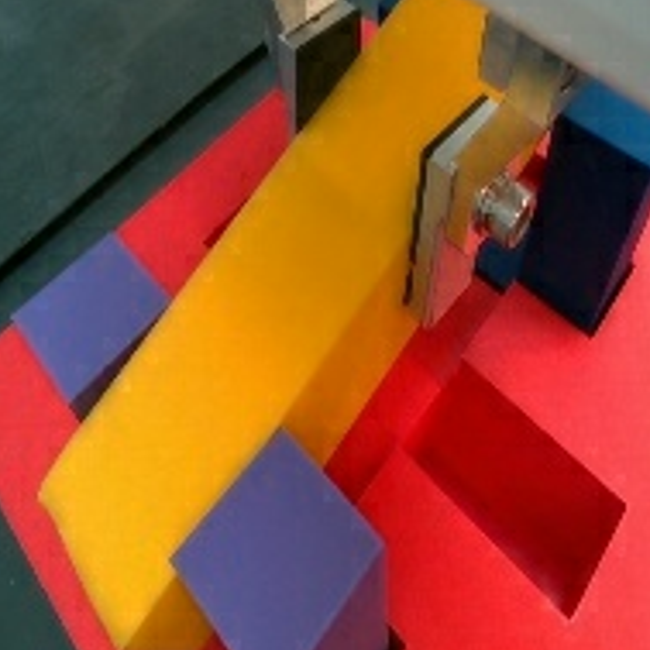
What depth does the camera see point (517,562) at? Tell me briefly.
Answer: Point (517,562) sits about 0.199 meters away.
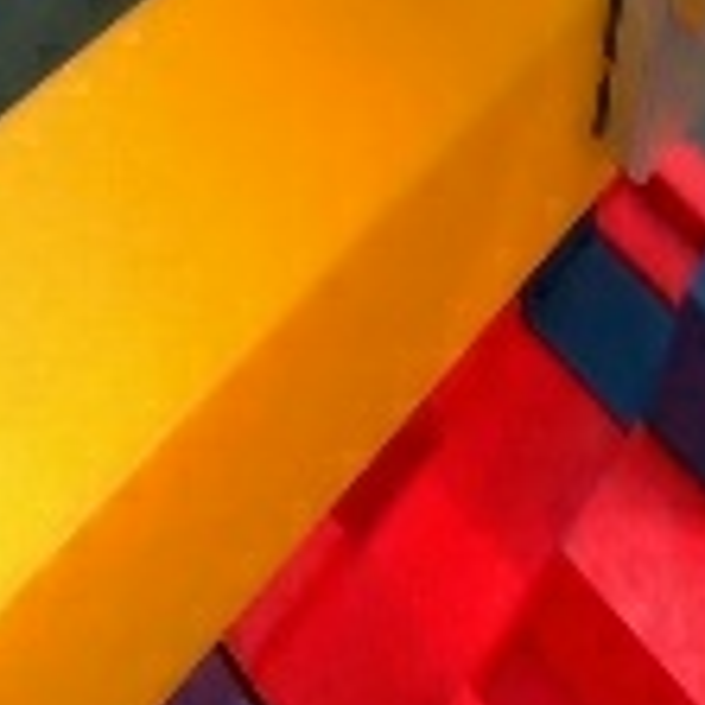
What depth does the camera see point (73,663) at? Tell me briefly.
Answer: Point (73,663) sits about 0.103 meters away.
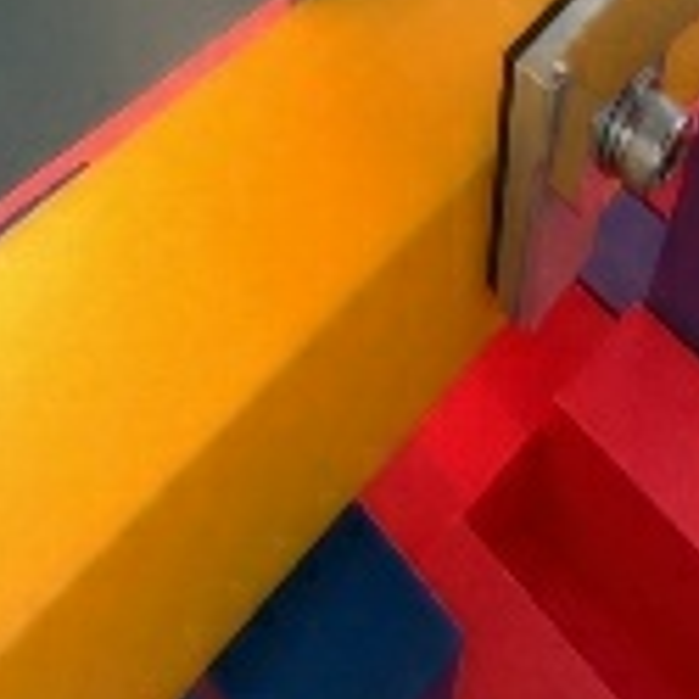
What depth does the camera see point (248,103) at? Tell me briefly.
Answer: Point (248,103) sits about 0.119 meters away.
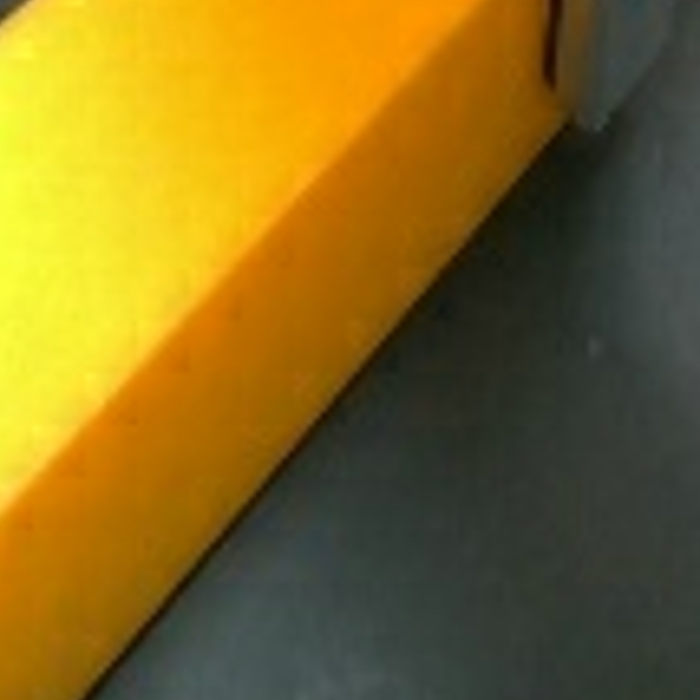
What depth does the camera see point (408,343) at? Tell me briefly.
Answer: Point (408,343) sits about 0.140 meters away.
